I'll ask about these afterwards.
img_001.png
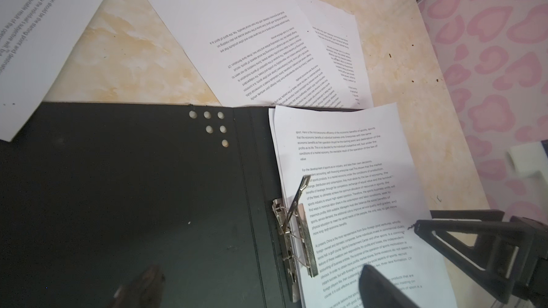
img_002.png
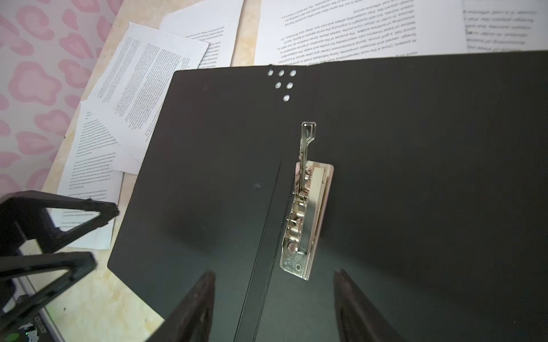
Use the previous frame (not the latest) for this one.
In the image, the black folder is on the left.
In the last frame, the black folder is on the right.
